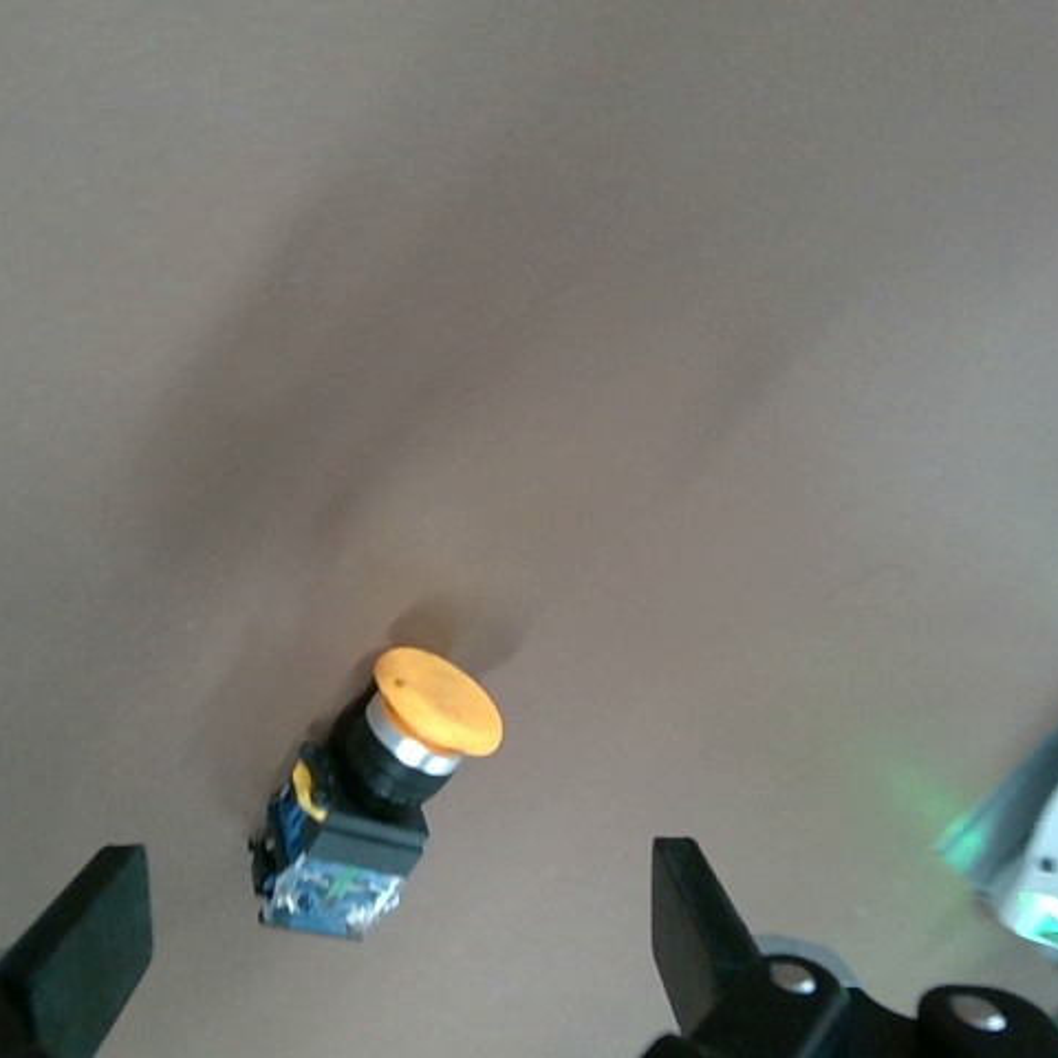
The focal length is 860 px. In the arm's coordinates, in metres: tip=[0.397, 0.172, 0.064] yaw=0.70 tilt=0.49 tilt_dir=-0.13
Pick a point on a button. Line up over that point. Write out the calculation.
Button: pixel (386, 783)
Going straight down, the gripper lands at: (324, 659)
Error right in the picture: about 0.008 m
Error up in the picture: about -0.022 m
Picture right, in the arm's axes = (cos(yaw), sin(yaw)) = (cos(0.70), sin(0.70)) = (0.765, 0.644)
Picture up, in the arm's axes = (-sin(yaw), cos(yaw)) = (-0.644, 0.765)
Move = error right * picture right + error up * picture up = 0.008 * (0.765, 0.644) + (-0.022) * (-0.644, 0.765) = (0.020, -0.012) m
Goal = tip + move = (0.397, 0.172) + (0.020, -0.012) = (0.417, 0.160) m
Distance to move = sqrt(0.020^2 + (-0.012)^2) = 0.023 m
Lined up already (within 0.02 m)? 0.023 >= 0.02, so no
